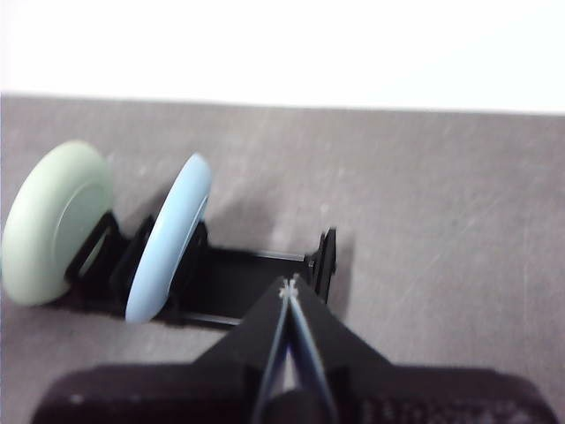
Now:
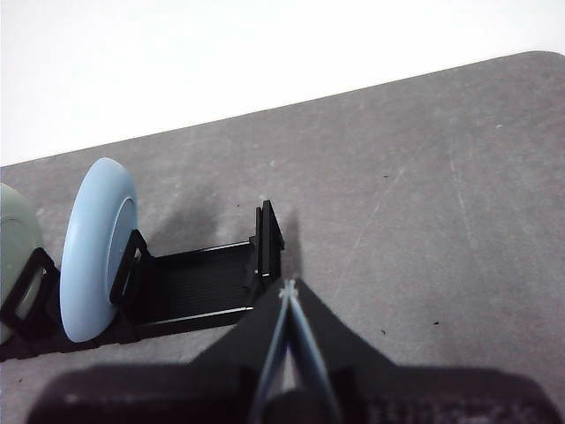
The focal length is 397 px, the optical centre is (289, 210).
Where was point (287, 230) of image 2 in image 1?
[342, 253]
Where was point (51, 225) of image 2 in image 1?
[119, 178]
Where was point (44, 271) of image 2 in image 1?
[107, 233]
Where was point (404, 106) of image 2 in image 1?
[491, 145]
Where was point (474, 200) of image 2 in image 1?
[539, 279]
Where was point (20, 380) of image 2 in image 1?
[71, 332]
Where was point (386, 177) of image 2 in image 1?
[454, 224]
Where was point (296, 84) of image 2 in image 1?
[383, 89]
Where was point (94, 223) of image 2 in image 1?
[176, 230]
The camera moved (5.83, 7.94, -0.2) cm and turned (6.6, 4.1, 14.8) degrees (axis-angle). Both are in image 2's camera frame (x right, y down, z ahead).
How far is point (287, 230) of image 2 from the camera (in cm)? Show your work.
In image 1: (342, 253)
Lens distortion: small
Corrected for the turn = (342, 253) rotated by (-6.6, -4.1, -14.8) degrees = (329, 287)
Shift in y = 287 - 230 = 57 px
Pixels from centre = 287 - 210 = 77 px
Depth = (focal length * move down - pixels from centre * move ahead) / shift = (397 * 7.94 - 77 * (-0.2)) / 57 = (3152.18 - (-15.4)) / 57 = 3167.58 / 57 = 55.6 cm
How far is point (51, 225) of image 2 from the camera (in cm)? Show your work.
In image 1: (119, 178)
Lens distortion: small
Corrected for the turn = (119, 178) rotated by (-6.6, -4.1, -14.8) degrees = (87, 273)
Shift in y = 273 - 225 = 48 px
Pixels from centre = 273 - 210 = 63 px
Depth = (focal length * move down - pixels from centre * move ahead) / shift = (397 * 7.94 - 63 * (-0.2)) / 48 = (3152.18 - (-12.6)) / 48 = 3164.78 / 48 = 65.9 cm
